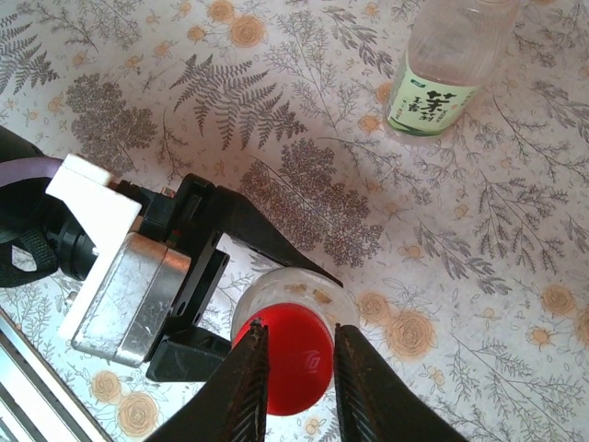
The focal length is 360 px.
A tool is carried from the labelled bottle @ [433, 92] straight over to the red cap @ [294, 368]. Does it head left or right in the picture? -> left
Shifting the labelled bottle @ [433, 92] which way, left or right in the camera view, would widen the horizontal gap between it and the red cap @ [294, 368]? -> right
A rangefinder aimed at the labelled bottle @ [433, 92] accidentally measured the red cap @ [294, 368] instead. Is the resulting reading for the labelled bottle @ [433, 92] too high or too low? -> too low
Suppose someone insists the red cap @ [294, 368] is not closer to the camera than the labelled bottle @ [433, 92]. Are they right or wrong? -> wrong
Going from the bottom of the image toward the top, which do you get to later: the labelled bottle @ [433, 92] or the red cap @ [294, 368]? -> the labelled bottle
